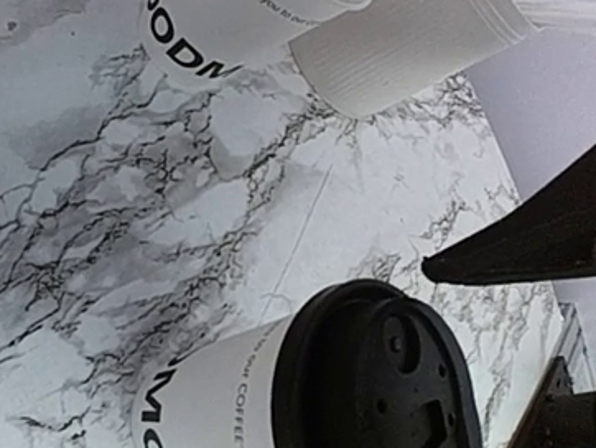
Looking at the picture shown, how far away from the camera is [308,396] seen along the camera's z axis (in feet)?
0.480

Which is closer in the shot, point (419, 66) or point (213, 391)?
point (213, 391)

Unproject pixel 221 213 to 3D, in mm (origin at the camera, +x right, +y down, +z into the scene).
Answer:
(-41, -6, 295)

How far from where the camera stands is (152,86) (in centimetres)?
28.6

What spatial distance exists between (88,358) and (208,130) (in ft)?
0.476

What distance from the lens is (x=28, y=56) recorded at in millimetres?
236

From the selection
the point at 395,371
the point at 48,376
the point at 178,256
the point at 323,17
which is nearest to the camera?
the point at 395,371

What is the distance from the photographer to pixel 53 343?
0.210 meters

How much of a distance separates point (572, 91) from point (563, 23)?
351 millimetres

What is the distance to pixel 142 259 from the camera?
0.253 m

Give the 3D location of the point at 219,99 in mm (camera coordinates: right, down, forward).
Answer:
(-45, -73, 320)

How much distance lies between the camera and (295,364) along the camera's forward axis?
0.484 feet

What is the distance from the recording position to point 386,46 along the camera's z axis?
348 millimetres

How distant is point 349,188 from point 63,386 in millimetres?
238

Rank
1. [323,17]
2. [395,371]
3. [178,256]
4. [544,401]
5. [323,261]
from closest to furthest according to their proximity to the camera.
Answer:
1. [395,371]
2. [323,17]
3. [178,256]
4. [323,261]
5. [544,401]

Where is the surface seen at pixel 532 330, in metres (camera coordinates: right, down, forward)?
(0.255, 0.113, 0.561)

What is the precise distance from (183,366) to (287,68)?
23.7 cm

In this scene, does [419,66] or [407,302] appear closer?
[407,302]

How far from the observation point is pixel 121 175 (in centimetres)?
25.7

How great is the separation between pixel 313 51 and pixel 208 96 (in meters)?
0.099

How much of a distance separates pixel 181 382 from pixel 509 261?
0.123 metres

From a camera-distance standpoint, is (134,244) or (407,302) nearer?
(407,302)

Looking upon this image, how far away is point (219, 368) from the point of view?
7.07 inches
